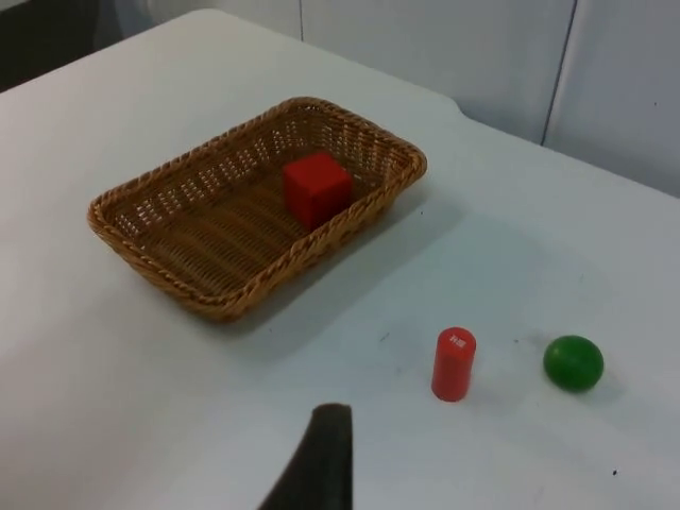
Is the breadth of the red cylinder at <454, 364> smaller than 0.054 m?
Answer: Yes.
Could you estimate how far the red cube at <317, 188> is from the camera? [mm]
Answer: Around 597 mm.
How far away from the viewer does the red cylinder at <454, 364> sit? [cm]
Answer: Around 47.4 cm.
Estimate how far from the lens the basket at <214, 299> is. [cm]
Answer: Around 50.8 cm.
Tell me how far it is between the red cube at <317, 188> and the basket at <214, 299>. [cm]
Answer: Around 15.4 cm.
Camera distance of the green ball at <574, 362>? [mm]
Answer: Around 491 mm.
